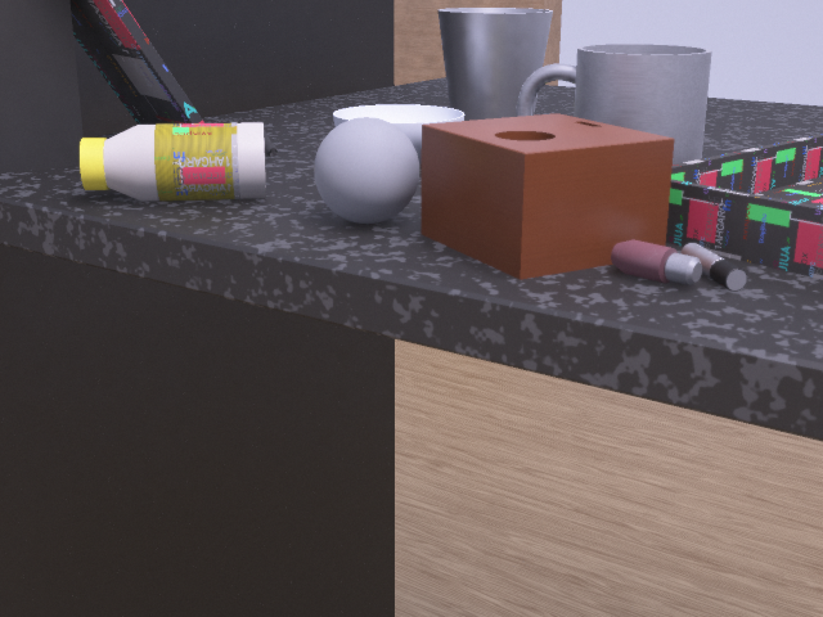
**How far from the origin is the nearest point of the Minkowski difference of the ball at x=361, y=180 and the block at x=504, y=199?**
10 millimeters

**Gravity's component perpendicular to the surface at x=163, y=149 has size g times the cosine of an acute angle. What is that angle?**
60°

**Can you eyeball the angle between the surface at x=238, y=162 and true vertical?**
8°

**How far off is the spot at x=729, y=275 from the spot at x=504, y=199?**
104 millimeters

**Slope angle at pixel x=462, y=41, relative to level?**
82°

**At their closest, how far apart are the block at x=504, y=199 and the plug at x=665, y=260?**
7 millimeters

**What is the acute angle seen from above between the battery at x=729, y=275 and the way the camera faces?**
12°

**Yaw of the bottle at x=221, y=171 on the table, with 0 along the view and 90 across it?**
82°

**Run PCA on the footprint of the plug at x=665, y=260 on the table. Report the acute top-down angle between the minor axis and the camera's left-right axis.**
46°

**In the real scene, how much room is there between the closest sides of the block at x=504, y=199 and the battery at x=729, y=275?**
15 millimeters

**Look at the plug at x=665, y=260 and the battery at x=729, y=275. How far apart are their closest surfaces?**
7 millimeters

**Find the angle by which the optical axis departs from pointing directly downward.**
71°

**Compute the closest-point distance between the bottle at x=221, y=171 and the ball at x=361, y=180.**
43 millimeters

